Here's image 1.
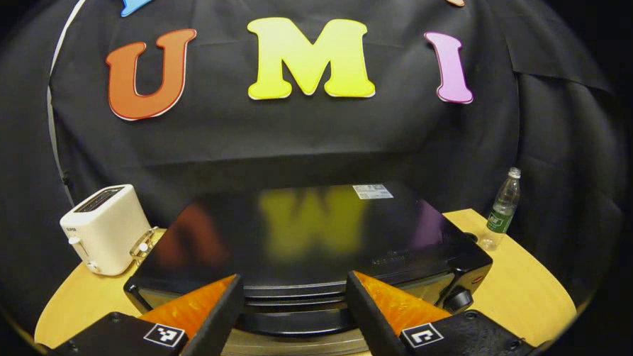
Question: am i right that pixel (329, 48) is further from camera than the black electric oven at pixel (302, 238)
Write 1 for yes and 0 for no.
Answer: 1

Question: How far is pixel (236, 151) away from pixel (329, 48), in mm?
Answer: Roughly 383 mm in a straight line.

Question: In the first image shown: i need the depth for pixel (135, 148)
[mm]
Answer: About 472 mm.

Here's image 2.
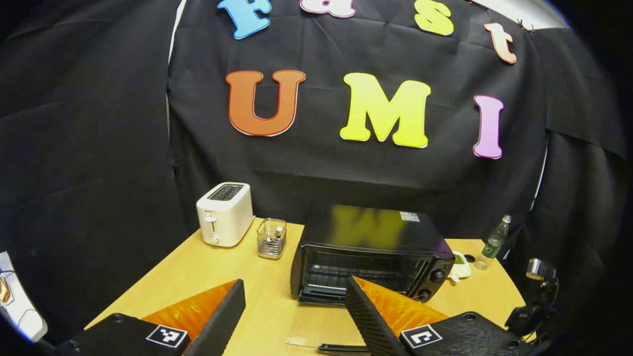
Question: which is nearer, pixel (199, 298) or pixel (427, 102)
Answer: The nearer one is pixel (199, 298).

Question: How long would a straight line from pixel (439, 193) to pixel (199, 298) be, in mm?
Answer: I'd say 855 mm.

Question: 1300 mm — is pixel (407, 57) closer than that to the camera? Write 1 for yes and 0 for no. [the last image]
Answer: 1

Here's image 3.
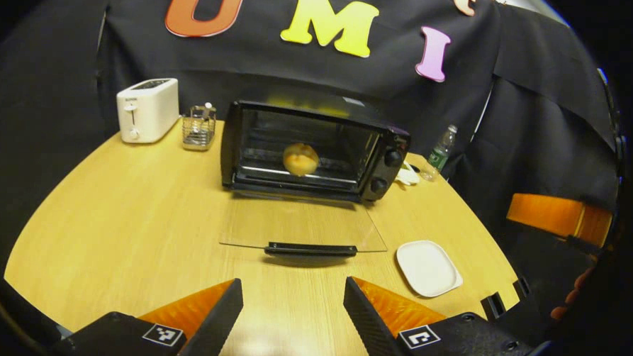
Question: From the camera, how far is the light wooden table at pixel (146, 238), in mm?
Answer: Around 252 mm.

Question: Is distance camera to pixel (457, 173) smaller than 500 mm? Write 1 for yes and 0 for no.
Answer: 0

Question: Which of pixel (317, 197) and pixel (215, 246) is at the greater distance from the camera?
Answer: Looks like pixel (317, 197).

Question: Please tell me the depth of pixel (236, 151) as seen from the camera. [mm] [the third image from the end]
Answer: Looks like 524 mm.

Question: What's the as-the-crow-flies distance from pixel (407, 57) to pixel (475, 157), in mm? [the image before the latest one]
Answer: Around 493 mm.

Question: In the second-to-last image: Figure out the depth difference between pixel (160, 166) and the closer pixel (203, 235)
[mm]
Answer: Around 170 mm, I think.

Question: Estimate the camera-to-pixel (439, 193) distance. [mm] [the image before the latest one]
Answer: Roughly 769 mm.

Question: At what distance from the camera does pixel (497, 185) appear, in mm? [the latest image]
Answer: Maybe 766 mm.

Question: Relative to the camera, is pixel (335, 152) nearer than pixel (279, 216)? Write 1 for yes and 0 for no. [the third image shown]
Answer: 0

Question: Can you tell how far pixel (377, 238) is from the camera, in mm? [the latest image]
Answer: 374 mm from the camera.

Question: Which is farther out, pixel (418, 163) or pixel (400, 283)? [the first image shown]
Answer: That would be pixel (418, 163).

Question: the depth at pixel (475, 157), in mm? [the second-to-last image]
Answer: Approximately 712 mm.

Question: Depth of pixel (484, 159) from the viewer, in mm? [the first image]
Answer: Looks like 610 mm.

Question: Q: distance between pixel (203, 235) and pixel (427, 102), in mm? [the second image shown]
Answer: Around 901 mm, point to point.

